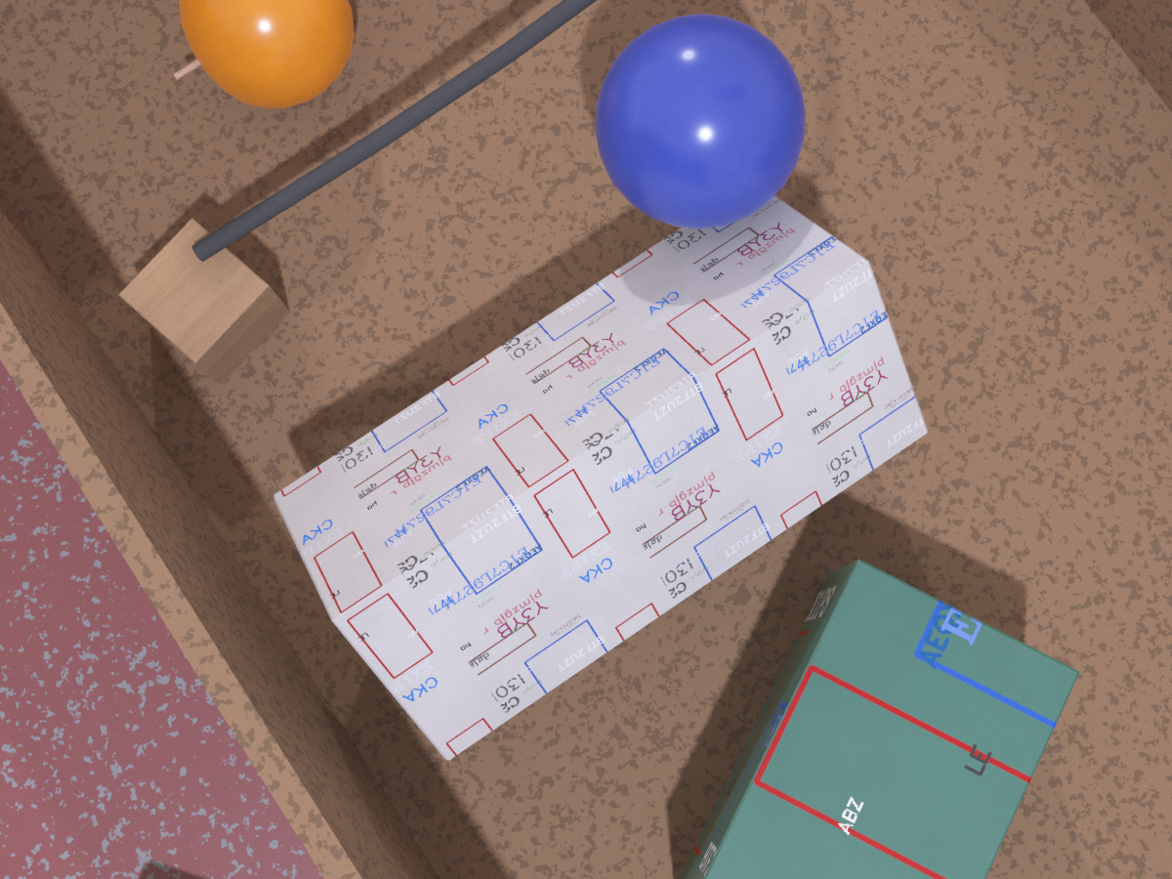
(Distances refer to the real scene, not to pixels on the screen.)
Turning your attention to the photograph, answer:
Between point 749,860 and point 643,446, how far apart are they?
132 millimetres

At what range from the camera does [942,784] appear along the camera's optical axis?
0.45 metres

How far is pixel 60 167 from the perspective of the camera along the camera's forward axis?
0.55m

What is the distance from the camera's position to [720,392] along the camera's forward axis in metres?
0.44

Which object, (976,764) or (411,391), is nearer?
(976,764)

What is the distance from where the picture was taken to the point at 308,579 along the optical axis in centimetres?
52.7

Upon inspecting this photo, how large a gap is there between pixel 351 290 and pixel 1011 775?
28.6 cm

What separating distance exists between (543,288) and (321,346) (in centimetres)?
8.5

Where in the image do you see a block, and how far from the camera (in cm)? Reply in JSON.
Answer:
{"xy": [205, 303], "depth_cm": 50.6}

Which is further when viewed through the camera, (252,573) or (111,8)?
(111,8)

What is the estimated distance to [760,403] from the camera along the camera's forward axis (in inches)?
17.73

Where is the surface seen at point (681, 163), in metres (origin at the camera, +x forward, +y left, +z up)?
(0.441, -0.029, 0.083)

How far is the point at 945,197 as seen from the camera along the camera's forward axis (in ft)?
1.81

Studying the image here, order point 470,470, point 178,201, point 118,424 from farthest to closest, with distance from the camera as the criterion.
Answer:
point 178,201
point 118,424
point 470,470

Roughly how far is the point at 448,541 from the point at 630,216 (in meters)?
0.18

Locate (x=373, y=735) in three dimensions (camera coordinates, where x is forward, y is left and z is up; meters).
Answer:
(0.518, 0.075, -0.105)

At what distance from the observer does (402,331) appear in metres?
0.54

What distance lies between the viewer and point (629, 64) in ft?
1.47
